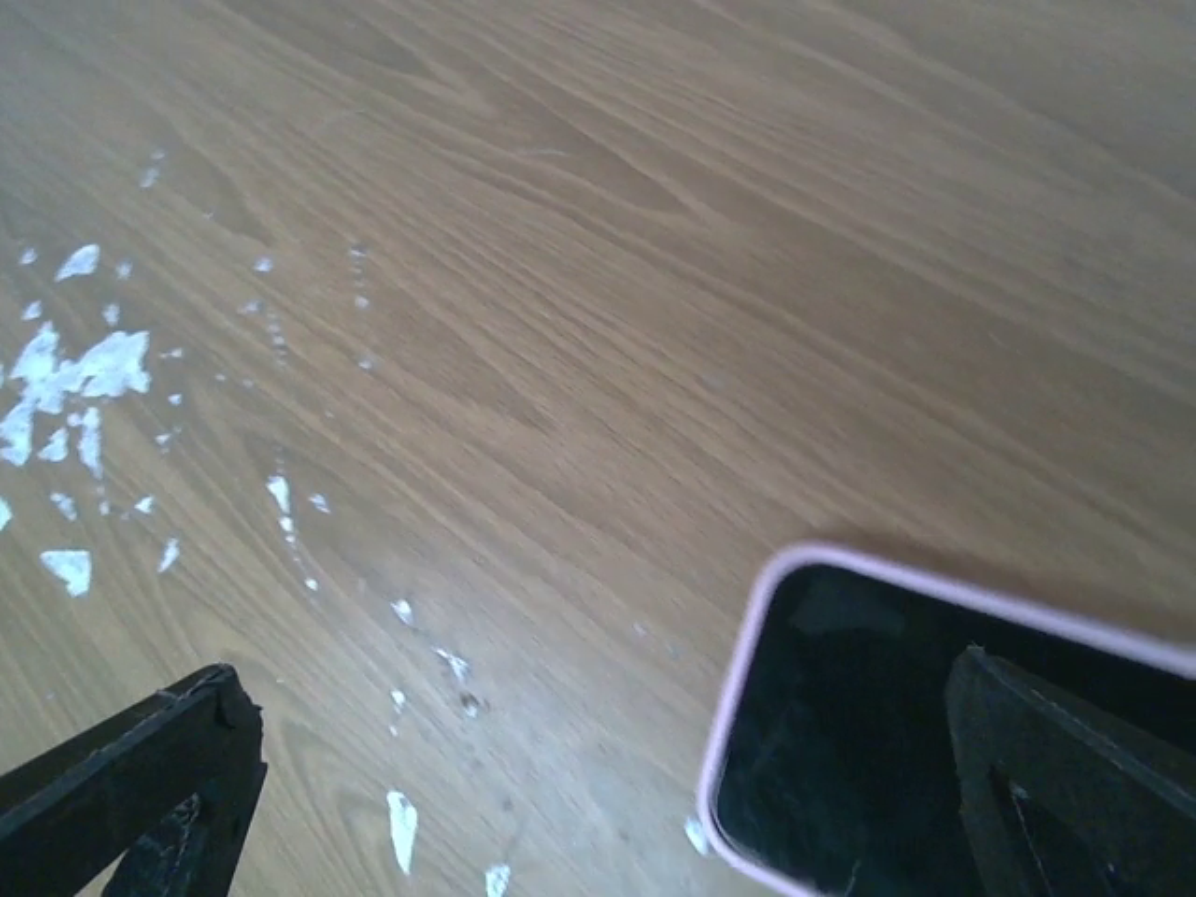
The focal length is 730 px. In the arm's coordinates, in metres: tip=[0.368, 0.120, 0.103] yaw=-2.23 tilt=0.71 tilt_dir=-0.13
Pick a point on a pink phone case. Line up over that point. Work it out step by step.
Pink phone case: at (733, 688)
Going straight down, the gripper lands at: (753, 634)
Offset right in the image ~ -0.005 m
Offset up in the image ~ -0.013 m
Image right, in the arm's axes = (cos(yaw), sin(yaw)) = (cos(-2.23), sin(-2.23)) = (-0.612, -0.790)
Image up, in the arm's axes = (-sin(yaw), cos(yaw)) = (0.790, -0.612)
Move = offset right * image right + offset up * image up = -0.005 * (-0.612, -0.790) + (-0.013) * (0.790, -0.612) = (-0.007, 0.012) m
Target = tip + move = (0.368, 0.120) + (-0.007, 0.012) = (0.361, 0.132) m
Length of the move = sqrt((-0.007)**2 + 0.012**2) = 0.014 m
Lined up before moving (within 0.02 m)? 0.014 < 0.02, so yes
